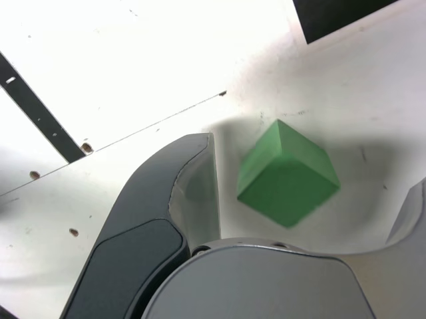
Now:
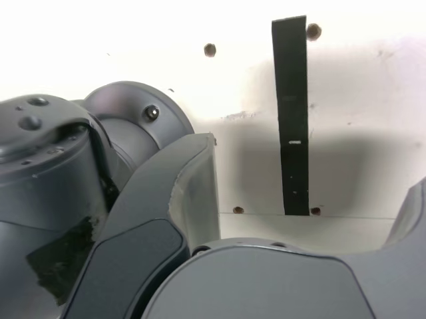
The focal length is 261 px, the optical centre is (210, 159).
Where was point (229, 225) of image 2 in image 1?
[43, 195]
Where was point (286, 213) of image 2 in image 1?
[68, 161]
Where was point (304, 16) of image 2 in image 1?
out of view
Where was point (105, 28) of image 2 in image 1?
out of view
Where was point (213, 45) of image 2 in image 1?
out of view
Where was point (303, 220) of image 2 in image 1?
[86, 162]
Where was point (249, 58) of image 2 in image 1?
out of view
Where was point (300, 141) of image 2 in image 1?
[13, 77]
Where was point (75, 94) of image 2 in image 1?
out of view
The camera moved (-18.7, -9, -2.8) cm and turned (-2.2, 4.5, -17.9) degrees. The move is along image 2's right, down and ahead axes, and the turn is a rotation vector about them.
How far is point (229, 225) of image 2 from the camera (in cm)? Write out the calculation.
In image 1: (43, 195)
Lens distortion: small
With the camera's turn undone = (43, 195) rotated by (2.2, -4.5, 17.9) degrees = (11, 128)
Parallax in x = 11 − 229 = -218 px
Pixels from centre = 11 − 210 = -199 px
Depth = (focal length × move right − pixels from centre × move ahead) ÷ parallax = (261 × (-18.7) − (-199) × (-2.8)) ÷ (-218) = (-4880.7 − 557.2) ÷ (-218) = -5437.9 ÷ (-218) = 24.9 cm
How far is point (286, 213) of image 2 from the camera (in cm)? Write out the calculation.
In image 1: (68, 161)
Lens distortion: small
With the camera's turn undone = (68, 161) rotated by (2.2, -4.5, 17.9) degrees = (48, 102)
Parallax in x = 48 − 286 = -238 px
Pixels from centre = 48 − 210 = -162 px
Depth = (focal length × move right − pixels from centre × move ahead) ÷ parallax = (261 × (-18.7) − (-162) × (-2.8)) ÷ (-238) = (-4880.7 − 453.6) ÷ (-238) = -5334.3 ÷ (-238) = 22.4 cm
